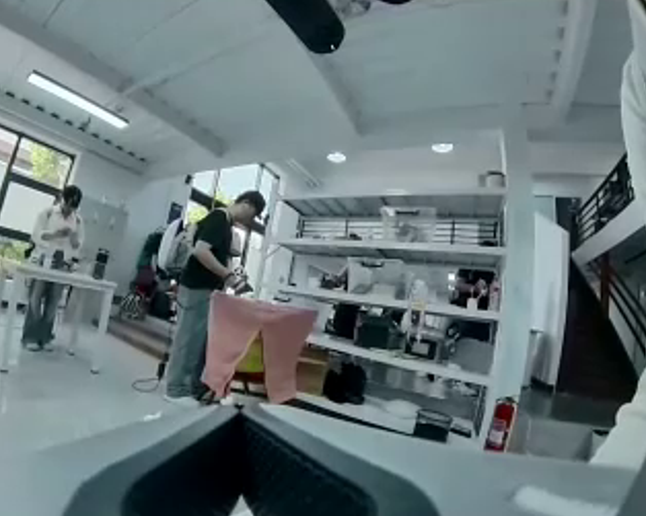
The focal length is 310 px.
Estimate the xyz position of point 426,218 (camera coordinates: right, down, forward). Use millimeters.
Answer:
(807, -296, 2443)

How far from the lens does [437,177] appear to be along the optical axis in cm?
662.1

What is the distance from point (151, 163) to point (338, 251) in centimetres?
381.7

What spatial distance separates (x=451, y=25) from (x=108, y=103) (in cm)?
372.2

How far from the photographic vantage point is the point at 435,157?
6526 mm

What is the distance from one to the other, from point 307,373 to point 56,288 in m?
2.32

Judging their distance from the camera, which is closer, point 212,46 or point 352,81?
point 212,46

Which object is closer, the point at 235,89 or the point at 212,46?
the point at 212,46

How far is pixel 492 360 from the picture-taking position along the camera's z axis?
6.672 feet

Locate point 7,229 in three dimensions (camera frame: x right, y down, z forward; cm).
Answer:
(-439.2, -40.7, 290.2)

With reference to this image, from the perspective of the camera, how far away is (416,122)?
2995 mm

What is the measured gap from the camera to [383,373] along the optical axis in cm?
317.0

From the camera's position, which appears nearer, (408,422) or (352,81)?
(408,422)

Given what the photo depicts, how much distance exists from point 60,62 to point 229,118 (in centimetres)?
193.7

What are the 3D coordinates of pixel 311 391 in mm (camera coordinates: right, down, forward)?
(-57, 1055, 2373)

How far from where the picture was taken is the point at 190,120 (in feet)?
11.06

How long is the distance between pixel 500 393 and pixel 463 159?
5.33m

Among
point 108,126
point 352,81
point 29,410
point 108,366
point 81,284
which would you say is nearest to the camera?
point 29,410

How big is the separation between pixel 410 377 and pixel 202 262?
7.872 feet

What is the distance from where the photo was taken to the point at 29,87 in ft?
7.85

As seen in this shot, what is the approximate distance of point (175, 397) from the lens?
1902 millimetres

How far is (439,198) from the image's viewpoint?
2435 mm

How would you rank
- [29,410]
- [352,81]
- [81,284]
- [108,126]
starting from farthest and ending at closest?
[108,126] → [352,81] → [81,284] → [29,410]
